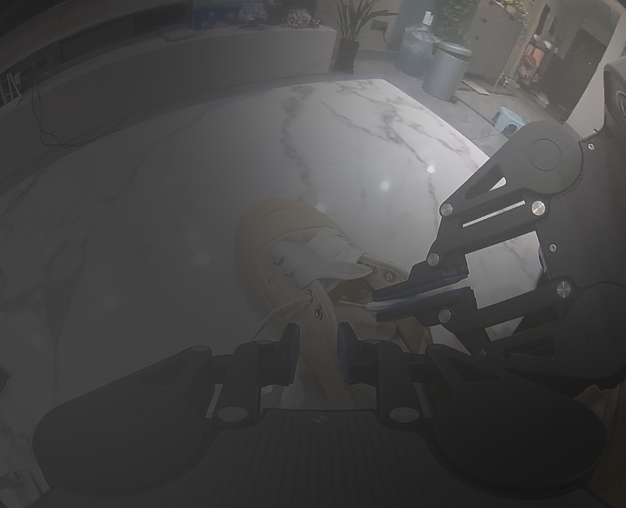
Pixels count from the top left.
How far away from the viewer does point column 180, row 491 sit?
Approx. 3.3 centimetres.
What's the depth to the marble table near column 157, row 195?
Approx. 31.4 centimetres.
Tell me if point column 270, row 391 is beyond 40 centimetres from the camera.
No.
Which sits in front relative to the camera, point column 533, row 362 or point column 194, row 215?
Point column 533, row 362.
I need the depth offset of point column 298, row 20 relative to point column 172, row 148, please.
Approx. 83.8 centimetres.
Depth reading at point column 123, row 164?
Approx. 33.4 centimetres.
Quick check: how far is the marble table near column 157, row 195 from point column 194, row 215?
Approx. 6.5 centimetres.
